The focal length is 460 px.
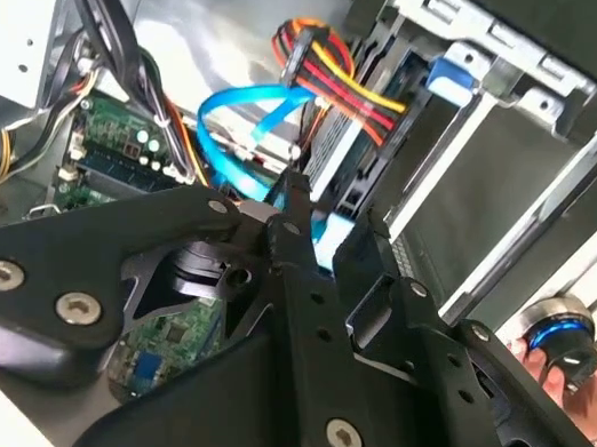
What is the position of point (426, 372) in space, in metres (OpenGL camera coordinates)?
(0.025, -0.029, -0.087)

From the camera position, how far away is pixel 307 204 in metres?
0.14

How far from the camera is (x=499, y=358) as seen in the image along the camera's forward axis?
0.11 m

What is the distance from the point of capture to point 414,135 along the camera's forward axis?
18.6 cm

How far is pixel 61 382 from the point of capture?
63 millimetres

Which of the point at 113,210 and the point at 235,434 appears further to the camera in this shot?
the point at 113,210

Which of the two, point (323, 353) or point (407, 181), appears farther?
point (407, 181)

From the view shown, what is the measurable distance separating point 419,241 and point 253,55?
0.564 ft

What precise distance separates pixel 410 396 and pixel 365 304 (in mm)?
39

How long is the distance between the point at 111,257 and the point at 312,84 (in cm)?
12.1

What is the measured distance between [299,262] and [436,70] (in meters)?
0.10

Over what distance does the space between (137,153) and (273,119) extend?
0.12m

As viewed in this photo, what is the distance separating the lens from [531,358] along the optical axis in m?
0.41

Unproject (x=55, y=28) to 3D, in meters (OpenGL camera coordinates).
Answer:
(-0.085, 0.069, -0.161)

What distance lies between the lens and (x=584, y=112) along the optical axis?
0.16 metres

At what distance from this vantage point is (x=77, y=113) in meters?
0.32

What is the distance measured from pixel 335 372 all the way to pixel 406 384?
0.02 metres

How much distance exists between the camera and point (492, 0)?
141 millimetres

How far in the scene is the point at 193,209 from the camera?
0.338 feet

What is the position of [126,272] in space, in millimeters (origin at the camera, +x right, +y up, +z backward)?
(-31, -9, -82)

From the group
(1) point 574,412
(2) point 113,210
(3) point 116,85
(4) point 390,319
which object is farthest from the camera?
(1) point 574,412

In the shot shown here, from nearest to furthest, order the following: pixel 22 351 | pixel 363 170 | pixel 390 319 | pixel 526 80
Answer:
pixel 22 351 → pixel 390 319 → pixel 526 80 → pixel 363 170

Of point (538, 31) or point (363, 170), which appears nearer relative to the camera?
point (538, 31)
